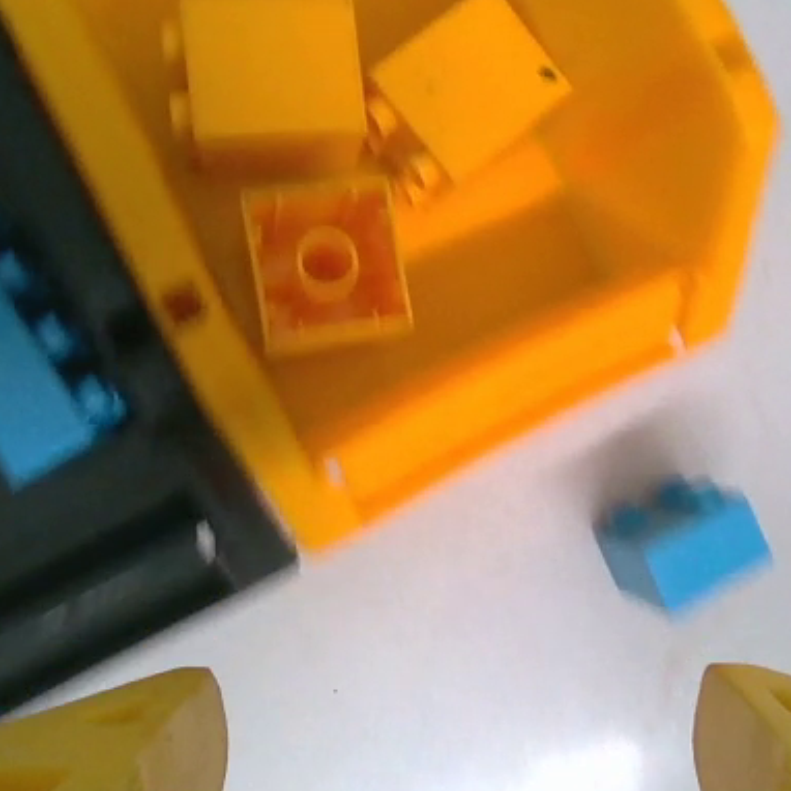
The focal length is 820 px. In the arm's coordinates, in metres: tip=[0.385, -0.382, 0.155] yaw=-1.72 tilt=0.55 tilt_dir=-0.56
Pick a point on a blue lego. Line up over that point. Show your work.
Blue lego: pixel (674, 547)
Where the gripper would land: (346, 564)
Gap right in the picture ≈ 0.078 m
Gap up in the picture ≈ 0.006 m
Picture right, in the arm's axes = (cos(yaw), sin(yaw)) = (cos(-1.72), sin(-1.72)) = (-0.149, -0.989)
Picture up, in the arm's axes = (-sin(yaw), cos(yaw)) = (0.989, -0.149)
Move = gap right · picture right + gap up · picture up = 0.078 · (-0.149, -0.989) + 0.006 · (0.989, -0.149) = (-0.006, -0.078) m
Goal = tip + move = (0.385, -0.382) + (-0.006, -0.078) = (0.379, -0.460) m
Distance to move = √((-0.006)² + (-0.078)²) = 0.078 m
Lined up to begin with (within 0.02 m)? 0.078 ≥ 0.02, so no
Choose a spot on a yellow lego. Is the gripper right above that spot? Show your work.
Yellow lego: pixel (268, 102)
Where the gripper would land: (346, 564)
Gap right in the picture ≈ -0.021 m
Gap up in the picture ≈ 0.108 m
Picture right, in the arm's axes = (cos(yaw), sin(yaw)) = (cos(-1.72), sin(-1.72)) = (-0.149, -0.989)
Picture up, in the arm's axes = (-sin(yaw), cos(yaw)) = (0.989, -0.149)
Move = gap right · picture right + gap up · picture up = -0.021 · (-0.149, -0.989) + 0.108 · (0.989, -0.149) = (0.110, 0.005) m
Goal = tip + move = (0.385, -0.382) + (0.110, 0.005) = (0.495, -0.377) m
Distance to move = √(0.110² + 0.005²) = 0.110 m
Lined up (within 0.02 m)? 0.110 ≥ 0.02, so no
